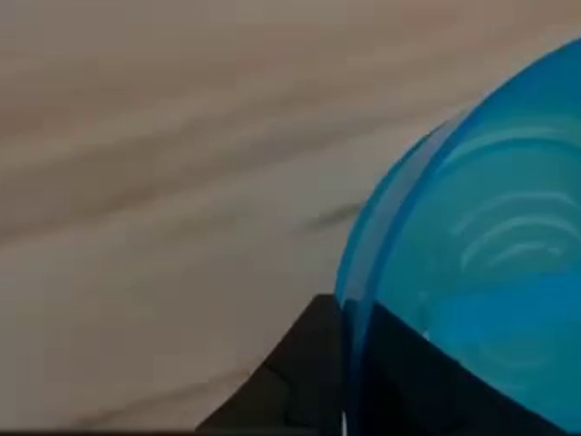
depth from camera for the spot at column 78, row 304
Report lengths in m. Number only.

0.159

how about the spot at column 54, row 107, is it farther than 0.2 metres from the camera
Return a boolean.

False

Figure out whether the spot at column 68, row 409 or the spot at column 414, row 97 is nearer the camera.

spot at column 68, row 409

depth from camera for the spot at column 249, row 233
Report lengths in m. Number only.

0.173

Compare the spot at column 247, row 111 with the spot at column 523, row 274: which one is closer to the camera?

spot at column 523, row 274

